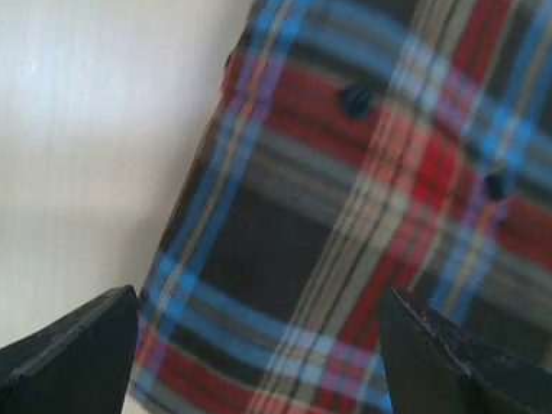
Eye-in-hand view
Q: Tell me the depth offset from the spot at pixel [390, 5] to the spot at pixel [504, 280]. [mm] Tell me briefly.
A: It's 36 mm deeper.
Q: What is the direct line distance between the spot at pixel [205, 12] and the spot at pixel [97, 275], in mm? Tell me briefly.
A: Roughly 131 mm.
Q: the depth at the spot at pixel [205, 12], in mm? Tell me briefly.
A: I'd estimate 259 mm.
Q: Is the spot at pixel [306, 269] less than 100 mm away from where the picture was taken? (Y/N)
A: N
